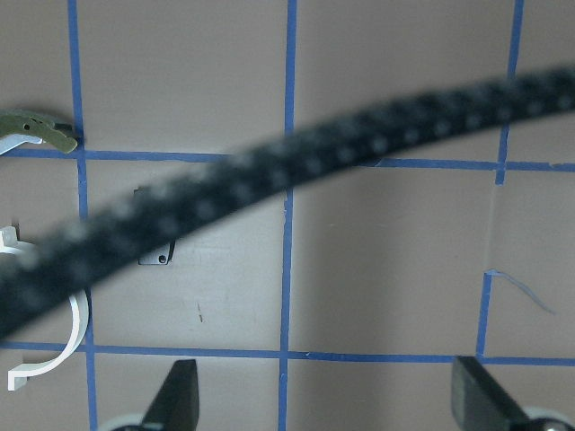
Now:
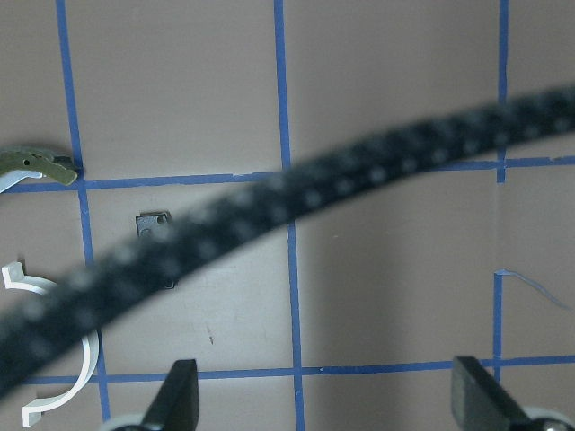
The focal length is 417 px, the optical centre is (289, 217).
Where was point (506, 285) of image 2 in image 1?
[495, 285]
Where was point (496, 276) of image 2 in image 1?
[486, 275]
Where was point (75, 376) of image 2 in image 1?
[63, 344]
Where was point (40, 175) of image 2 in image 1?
[40, 141]
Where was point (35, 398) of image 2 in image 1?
[21, 362]
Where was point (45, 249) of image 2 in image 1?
[40, 216]
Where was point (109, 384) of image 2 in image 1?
[96, 355]
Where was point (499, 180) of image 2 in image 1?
[497, 182]
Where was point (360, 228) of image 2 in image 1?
[357, 218]
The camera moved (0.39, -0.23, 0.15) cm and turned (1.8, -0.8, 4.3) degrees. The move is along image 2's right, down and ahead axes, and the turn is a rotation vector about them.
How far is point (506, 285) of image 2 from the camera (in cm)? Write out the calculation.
Match in image 1: (495, 285)
Lens distortion: small
With the camera's turn undone = (495, 285) rotated by (-1.8, 0.8, -4.3) degrees = (508, 283)
Disparity in x = 508 − 506 = 2 px, too small to triangulate
Depth ≈ 49.2 cm
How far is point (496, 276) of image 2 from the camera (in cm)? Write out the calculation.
Match in image 1: (486, 275)
Lens distortion: small
With the camera's turn undone = (486, 275) rotated by (-1.8, 0.8, -4.3) degrees = (498, 273)
Disparity in y = 273 − 276 = -3 px, too small to triangulate
Depth ≈ 49.0 cm
